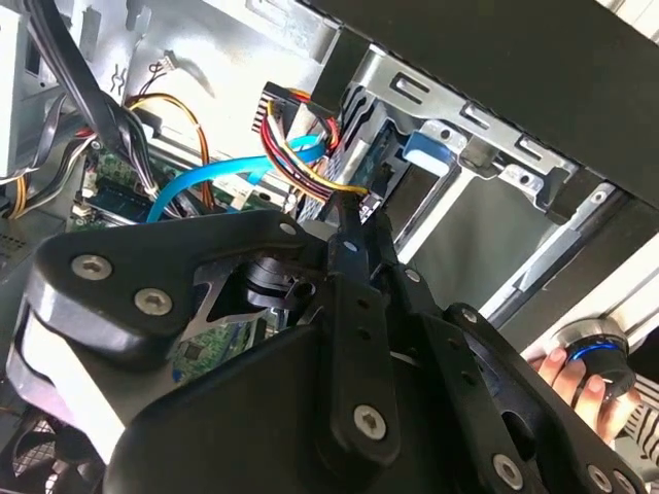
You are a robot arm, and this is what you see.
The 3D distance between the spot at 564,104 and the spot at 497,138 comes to 0.020 m.
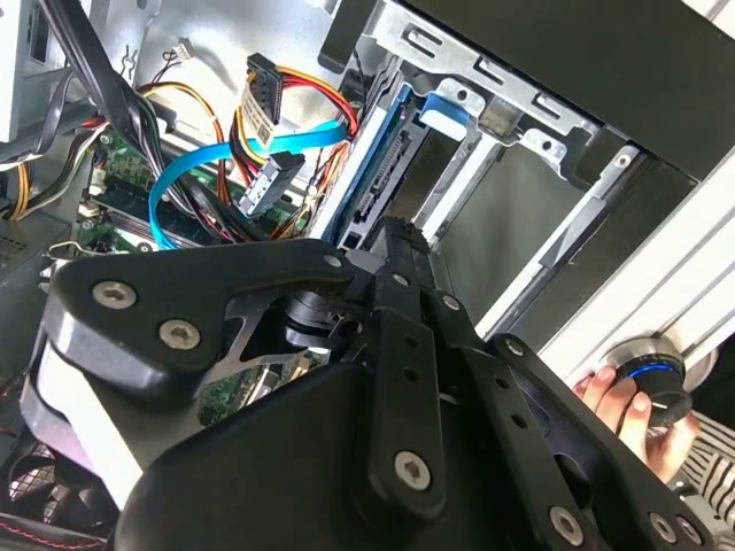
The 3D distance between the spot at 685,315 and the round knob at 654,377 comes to 0.063 m.
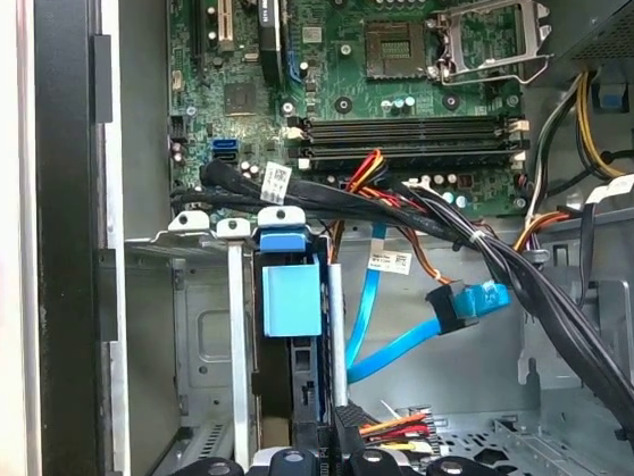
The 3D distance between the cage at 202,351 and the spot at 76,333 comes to 0.174 m.
